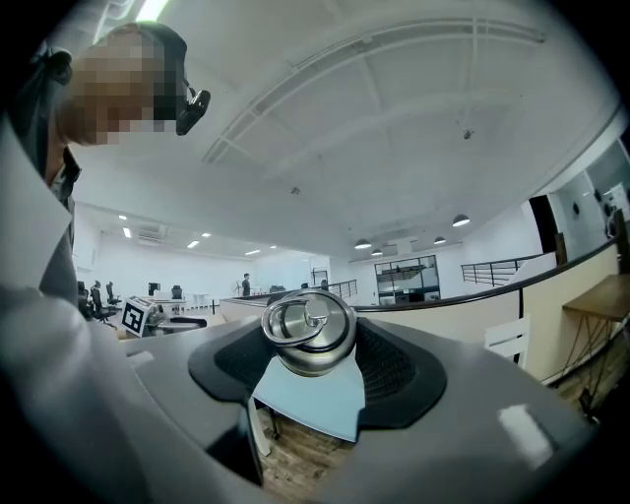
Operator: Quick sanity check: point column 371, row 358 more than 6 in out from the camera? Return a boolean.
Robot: False
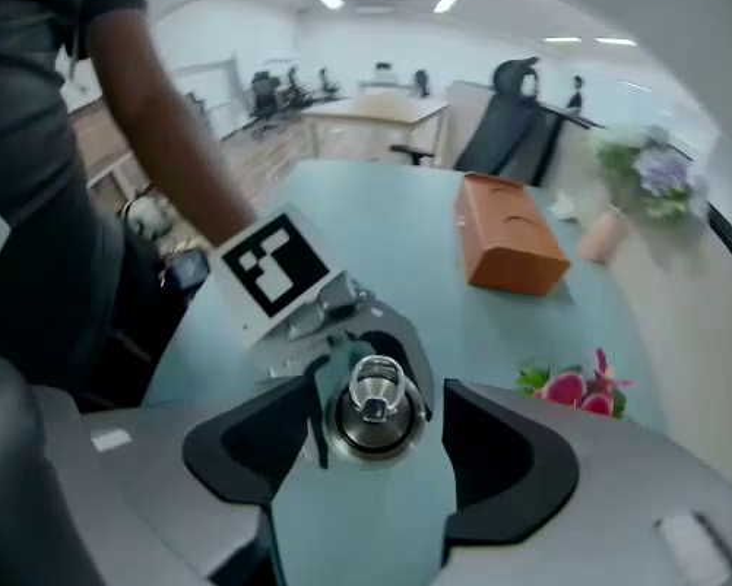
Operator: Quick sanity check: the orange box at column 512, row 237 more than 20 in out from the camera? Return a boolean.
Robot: False
